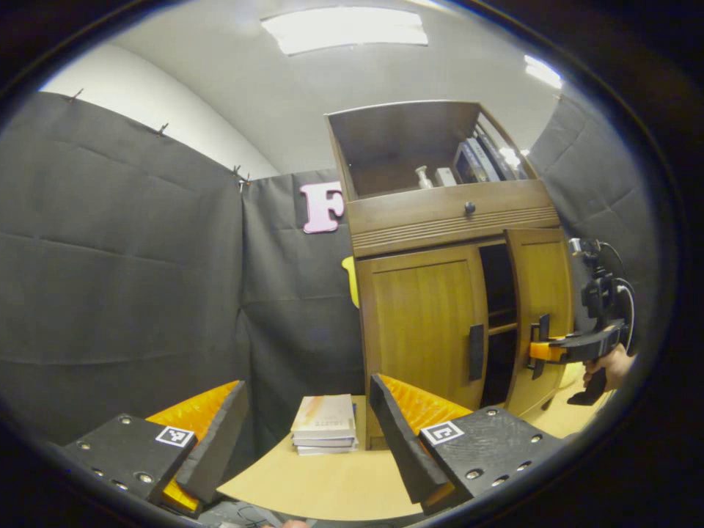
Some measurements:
(1) Is the surface at (370,314) nearer to the camera than the surface at (268,237), or the other way round?
Solution: the surface at (370,314)
(2) Let me know the depth of the surface at (371,233).
Solution: about 42.2 cm
(3) Need depth of the surface at (441,238) from the camera.
Solution: about 40.1 cm
(4) How much deeper does the surface at (247,318) sit in the image than the surface at (455,350)?
Solution: about 37.4 cm
(5) What is the depth value of the surface at (436,408)?
Solution: about 8.9 cm
(6) Judging from the image, how far is the surface at (371,233) from the surface at (441,238)?
Solution: about 13.0 cm
